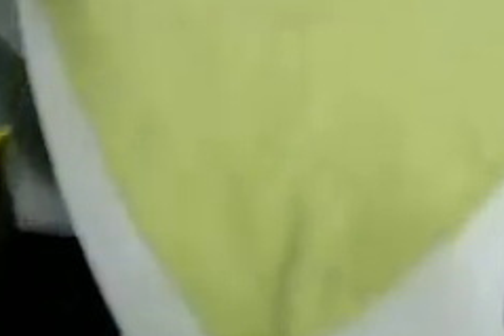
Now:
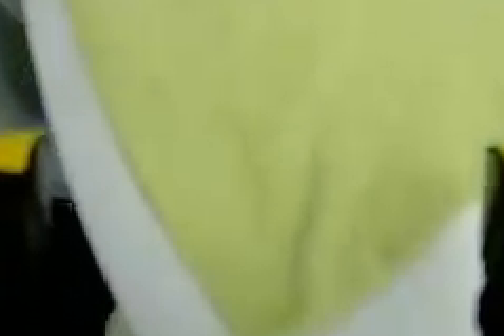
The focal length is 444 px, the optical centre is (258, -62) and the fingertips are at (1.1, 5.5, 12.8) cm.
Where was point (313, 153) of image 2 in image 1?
[297, 187]
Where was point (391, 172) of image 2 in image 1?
[372, 207]
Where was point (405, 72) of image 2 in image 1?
[387, 113]
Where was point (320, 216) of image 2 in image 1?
[305, 250]
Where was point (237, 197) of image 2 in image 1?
[227, 234]
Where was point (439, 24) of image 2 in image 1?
[419, 67]
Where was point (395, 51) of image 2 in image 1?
[377, 93]
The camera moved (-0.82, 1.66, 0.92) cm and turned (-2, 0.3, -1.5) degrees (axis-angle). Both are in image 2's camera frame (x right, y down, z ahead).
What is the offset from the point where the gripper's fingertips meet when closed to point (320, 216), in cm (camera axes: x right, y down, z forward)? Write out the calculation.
Same point in image 1: (305, 250)
Lens distortion: too large to triangulate
Depth ≈ 12.5 cm
Right of the camera ≈ 2.1 cm
Down from the camera ≈ 9.2 cm
From the fingertips = (right, down, depth) − fingertips = (2.1, 9.2, 12.5) − (1.1, 5.5, 12.8) = (1.0, 3.7, -0.3) cm
Between the fingers? no
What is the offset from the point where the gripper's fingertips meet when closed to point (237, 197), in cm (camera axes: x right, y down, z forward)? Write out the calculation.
Same point in image 1: (227, 234)
Lens distortion: too large to triangulate
Depth ≈ 13.3 cm
Right of the camera ≈ -0.7 cm
Down from the camera ≈ 8.8 cm
From the fingertips = (right, down, depth) − fingertips = (-0.7, 8.8, 13.3) − (1.1, 5.5, 12.8) = (-1.8, 3.3, 0.5) cm
Between the fingers? no
